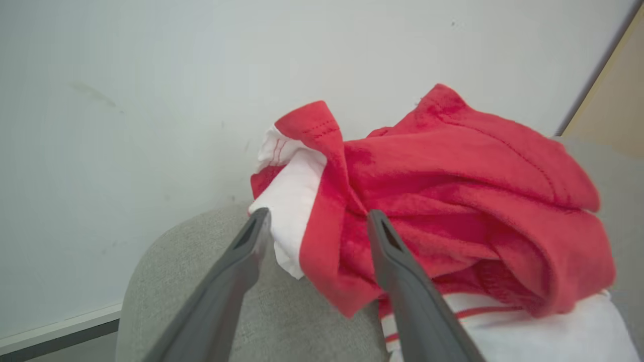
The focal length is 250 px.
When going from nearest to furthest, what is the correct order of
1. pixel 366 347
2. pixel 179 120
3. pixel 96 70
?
pixel 366 347, pixel 96 70, pixel 179 120

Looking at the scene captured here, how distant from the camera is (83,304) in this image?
0.396 m

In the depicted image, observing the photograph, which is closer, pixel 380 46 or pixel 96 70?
pixel 96 70

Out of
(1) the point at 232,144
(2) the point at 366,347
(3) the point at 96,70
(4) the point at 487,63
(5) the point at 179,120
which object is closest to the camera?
(2) the point at 366,347

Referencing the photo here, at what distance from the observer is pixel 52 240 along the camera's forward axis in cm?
31.7

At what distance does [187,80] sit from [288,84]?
12.6 cm

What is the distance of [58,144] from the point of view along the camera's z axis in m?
0.261

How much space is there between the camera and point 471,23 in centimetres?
39.4

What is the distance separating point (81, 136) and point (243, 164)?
7.57 inches

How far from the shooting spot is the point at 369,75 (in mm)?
378

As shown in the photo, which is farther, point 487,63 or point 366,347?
point 487,63

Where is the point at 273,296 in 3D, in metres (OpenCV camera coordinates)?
(-0.033, 0.065, 0.164)

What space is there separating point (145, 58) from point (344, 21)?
24.4 cm

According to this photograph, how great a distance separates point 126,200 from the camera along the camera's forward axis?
0.332 metres

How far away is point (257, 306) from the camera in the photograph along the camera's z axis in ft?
0.527

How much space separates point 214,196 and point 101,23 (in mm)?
242

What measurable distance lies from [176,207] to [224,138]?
13.5cm

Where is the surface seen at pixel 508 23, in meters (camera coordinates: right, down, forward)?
(0.346, -0.329, 0.424)

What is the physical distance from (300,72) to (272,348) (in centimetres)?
32.5

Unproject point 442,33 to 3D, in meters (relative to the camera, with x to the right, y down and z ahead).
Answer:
(0.197, -0.272, 0.385)

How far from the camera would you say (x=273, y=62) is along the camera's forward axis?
0.311 m

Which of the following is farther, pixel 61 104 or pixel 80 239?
pixel 80 239

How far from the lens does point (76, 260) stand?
0.348m
